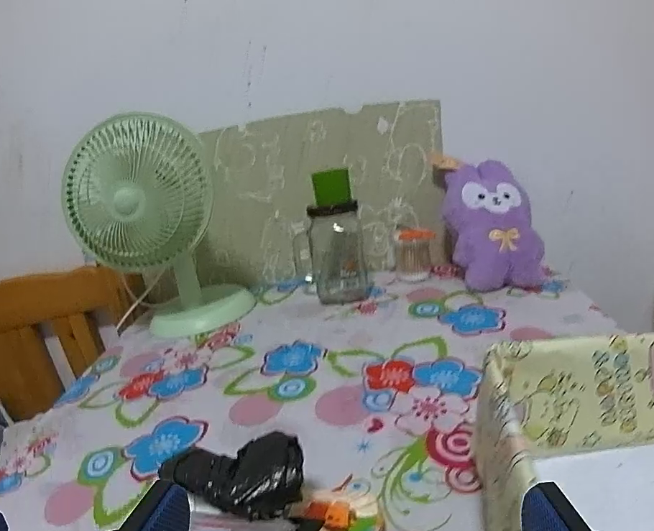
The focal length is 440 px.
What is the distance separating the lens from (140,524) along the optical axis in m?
0.080

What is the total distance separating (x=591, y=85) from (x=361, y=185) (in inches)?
17.84

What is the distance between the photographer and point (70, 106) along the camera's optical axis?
70.4 cm

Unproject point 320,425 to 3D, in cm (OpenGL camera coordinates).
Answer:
(-0.6, -13.5, -36.0)

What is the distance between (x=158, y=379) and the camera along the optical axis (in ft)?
1.614

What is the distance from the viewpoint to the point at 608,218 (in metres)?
0.696

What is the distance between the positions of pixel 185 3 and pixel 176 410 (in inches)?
25.98

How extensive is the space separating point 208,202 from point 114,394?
0.262m

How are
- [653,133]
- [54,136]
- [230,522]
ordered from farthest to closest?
[54,136]
[653,133]
[230,522]

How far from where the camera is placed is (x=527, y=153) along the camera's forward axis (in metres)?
0.684

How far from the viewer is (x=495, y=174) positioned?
0.655 m

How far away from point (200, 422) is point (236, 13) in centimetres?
63.7

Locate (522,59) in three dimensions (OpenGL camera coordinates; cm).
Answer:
(31.3, 36.5, -64.1)

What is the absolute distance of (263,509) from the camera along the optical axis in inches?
8.18

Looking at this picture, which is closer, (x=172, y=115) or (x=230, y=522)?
(x=230, y=522)

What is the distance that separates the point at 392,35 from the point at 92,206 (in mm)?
513

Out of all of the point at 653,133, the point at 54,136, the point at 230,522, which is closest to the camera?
the point at 230,522

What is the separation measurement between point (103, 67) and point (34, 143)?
20.6cm

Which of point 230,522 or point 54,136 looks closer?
point 230,522

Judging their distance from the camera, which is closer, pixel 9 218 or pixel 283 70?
pixel 283 70

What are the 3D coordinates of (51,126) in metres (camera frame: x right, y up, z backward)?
(-0.528, 0.299, -0.715)

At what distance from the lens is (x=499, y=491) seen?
0.571 feet

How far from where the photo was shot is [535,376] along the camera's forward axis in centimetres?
23.9
